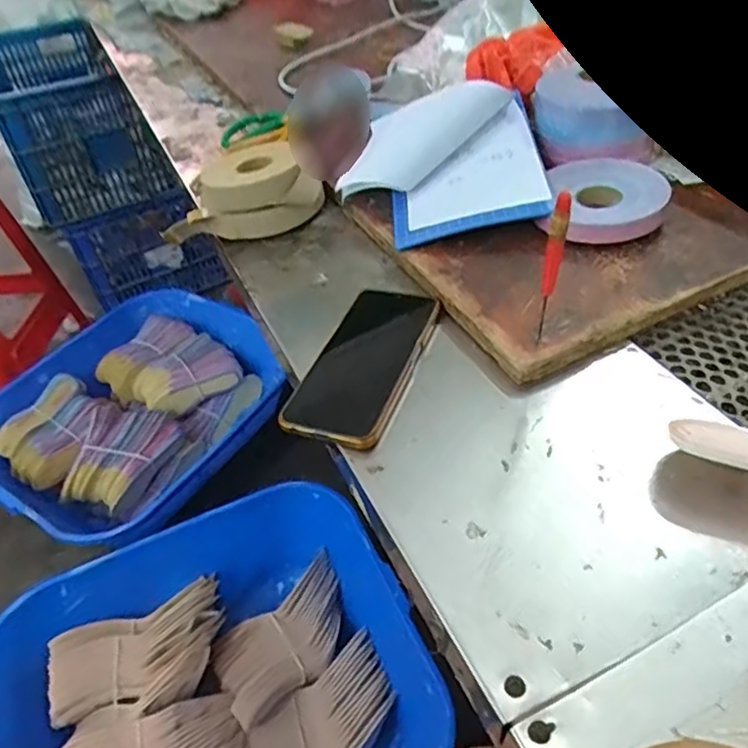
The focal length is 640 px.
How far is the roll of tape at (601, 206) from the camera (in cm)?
56.1
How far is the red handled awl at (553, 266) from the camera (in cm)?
43.1
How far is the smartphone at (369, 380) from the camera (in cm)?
50.0
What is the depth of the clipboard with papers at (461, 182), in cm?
62.2
